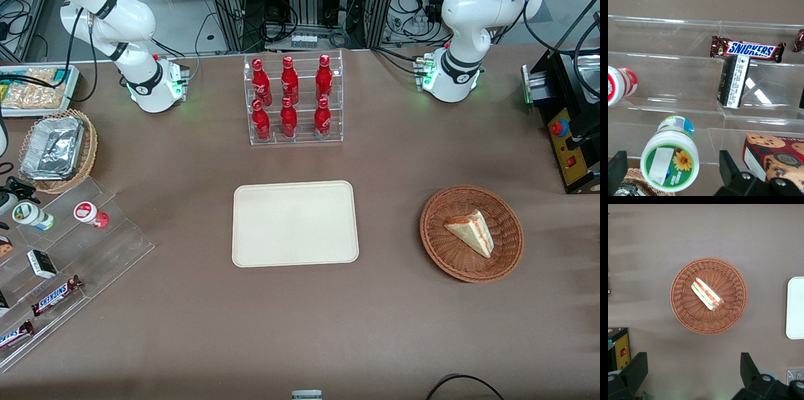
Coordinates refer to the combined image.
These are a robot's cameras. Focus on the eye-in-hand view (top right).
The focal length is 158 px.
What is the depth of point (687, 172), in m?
0.142
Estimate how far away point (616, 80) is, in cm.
19.5
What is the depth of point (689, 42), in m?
0.348
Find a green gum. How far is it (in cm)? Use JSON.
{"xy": [670, 164], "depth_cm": 14.1}
